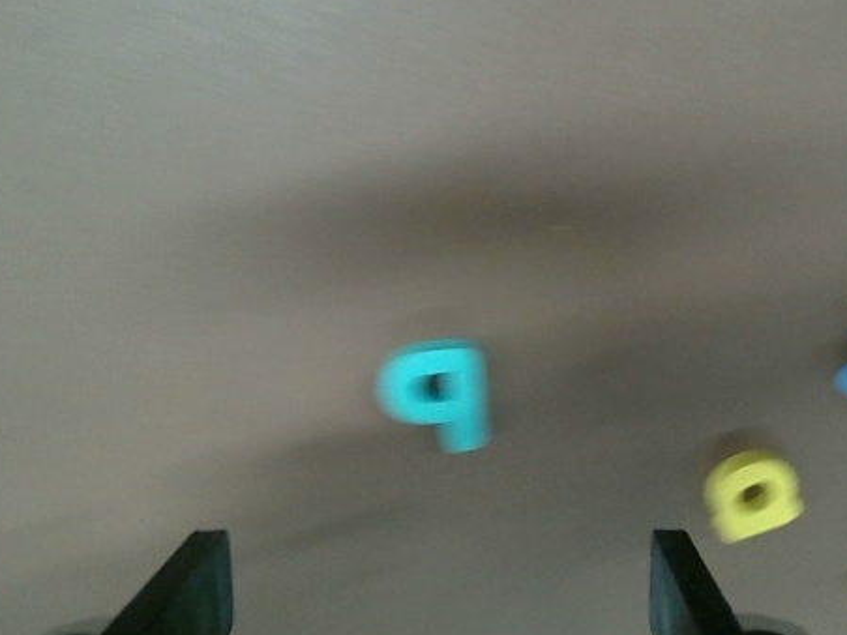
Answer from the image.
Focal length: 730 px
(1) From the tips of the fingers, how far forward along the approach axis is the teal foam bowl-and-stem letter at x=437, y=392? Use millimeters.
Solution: Approximately 43 mm.
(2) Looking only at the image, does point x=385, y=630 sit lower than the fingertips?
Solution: Yes.
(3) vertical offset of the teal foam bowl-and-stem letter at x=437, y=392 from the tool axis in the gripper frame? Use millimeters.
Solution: Up by 25 mm.
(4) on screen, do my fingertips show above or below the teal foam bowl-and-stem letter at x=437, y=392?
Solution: Below.
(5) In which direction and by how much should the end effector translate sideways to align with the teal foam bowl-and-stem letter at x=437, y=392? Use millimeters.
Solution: Left by 4 mm.
